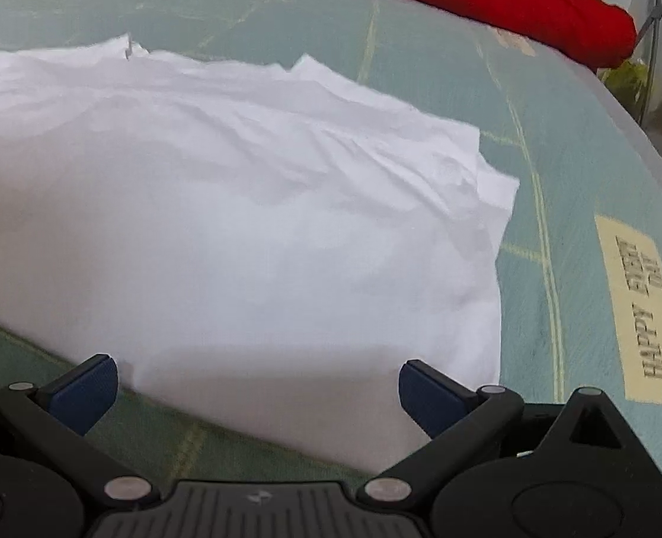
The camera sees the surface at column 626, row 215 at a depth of 31 cm.
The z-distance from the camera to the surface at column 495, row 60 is 52 cm.
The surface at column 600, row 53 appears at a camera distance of 67 cm.
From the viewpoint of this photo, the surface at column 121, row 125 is 24 cm away.
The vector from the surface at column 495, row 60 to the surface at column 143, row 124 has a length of 48 cm.
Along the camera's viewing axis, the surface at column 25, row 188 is 20 cm out.
